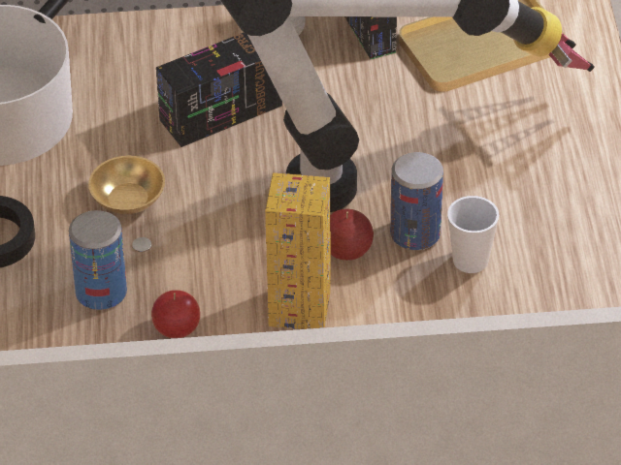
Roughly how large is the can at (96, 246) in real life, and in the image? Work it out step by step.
True size ≈ 13.2 cm
Edge pixels: (93, 210), (102, 309)
Size in the image = sqrt((102 - 93)^2 + (309 - 210)^2) = 99 px
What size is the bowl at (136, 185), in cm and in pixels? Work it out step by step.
True size ≈ 10.0 cm
Edge pixels: (88, 185), (164, 185)
Size in the image = 164 - 88 = 76 px
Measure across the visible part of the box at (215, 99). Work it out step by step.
True size ≈ 11.5 cm
Edge pixels: (196, 51), (227, 127)
Size in the image = sqrt((227 - 196)^2 + (127 - 51)^2) = 82 px
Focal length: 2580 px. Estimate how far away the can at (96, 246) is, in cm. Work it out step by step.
Depth = focal length * true size / size in the image = 2580 * 13.2 / 99 = 344.0 cm
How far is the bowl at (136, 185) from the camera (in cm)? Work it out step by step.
Depth = focal length * true size / size in the image = 2580 * 10.0 / 76 = 339.5 cm
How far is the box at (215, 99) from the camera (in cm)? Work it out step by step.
Depth = focal length * true size / size in the image = 2580 * 11.5 / 82 = 361.8 cm
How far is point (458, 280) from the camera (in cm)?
331.4
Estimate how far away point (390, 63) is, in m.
3.600
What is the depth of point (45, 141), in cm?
346.9
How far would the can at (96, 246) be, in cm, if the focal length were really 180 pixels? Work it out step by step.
Depth = focal length * true size / size in the image = 180 * 13.2 / 99 = 24.0 cm
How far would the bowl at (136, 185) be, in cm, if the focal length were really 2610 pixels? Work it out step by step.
Depth = focal length * true size / size in the image = 2610 * 10.0 / 76 = 343.4 cm
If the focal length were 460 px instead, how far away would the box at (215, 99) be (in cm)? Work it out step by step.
Depth = focal length * true size / size in the image = 460 * 11.5 / 82 = 64.5 cm
